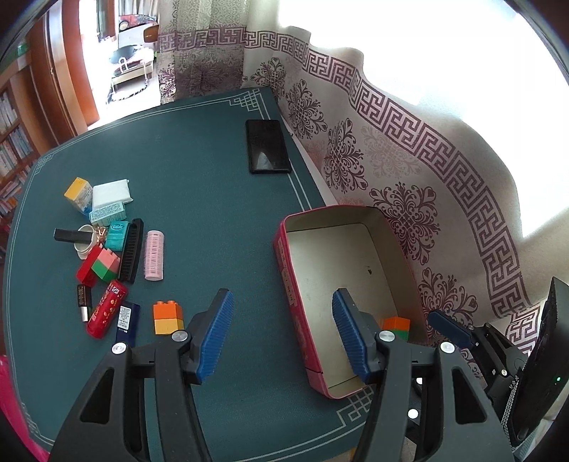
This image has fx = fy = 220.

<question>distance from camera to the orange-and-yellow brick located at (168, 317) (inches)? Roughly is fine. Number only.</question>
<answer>9</answer>
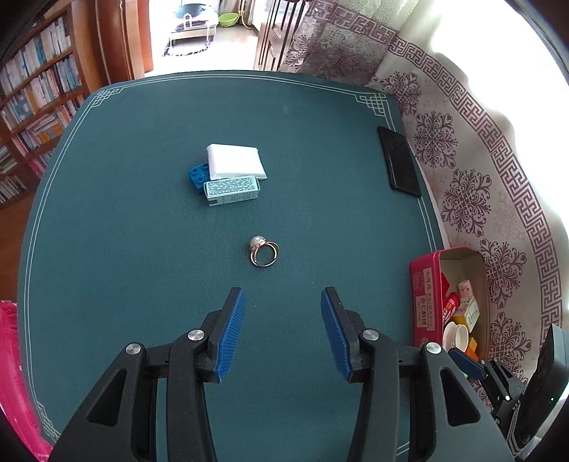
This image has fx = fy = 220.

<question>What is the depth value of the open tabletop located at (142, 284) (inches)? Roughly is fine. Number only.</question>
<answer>8</answer>
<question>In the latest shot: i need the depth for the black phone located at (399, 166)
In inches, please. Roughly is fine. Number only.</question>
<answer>14</answer>
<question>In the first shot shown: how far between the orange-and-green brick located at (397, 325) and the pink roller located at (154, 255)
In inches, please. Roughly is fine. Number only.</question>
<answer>14</answer>
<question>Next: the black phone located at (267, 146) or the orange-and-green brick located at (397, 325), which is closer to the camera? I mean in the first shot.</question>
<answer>orange-and-green brick</answer>
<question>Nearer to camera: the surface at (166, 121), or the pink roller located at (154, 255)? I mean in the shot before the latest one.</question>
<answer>pink roller located at (154, 255)</answer>
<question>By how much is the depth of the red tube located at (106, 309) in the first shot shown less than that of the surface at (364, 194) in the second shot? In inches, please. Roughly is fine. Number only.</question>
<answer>5</answer>
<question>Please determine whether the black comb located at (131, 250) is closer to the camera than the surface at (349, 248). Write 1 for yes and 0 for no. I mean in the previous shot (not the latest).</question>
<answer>1</answer>
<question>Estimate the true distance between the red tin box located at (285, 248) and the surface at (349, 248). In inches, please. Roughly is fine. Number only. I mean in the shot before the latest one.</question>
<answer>5</answer>
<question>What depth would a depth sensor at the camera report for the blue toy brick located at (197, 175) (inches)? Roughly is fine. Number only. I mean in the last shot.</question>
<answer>10</answer>
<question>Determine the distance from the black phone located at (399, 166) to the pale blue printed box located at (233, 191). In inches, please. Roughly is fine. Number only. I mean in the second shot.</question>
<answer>12</answer>
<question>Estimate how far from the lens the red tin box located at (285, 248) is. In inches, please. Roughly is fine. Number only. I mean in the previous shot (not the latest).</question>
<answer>11</answer>
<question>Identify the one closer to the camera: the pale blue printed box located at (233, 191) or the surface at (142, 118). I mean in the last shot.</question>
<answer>pale blue printed box located at (233, 191)</answer>
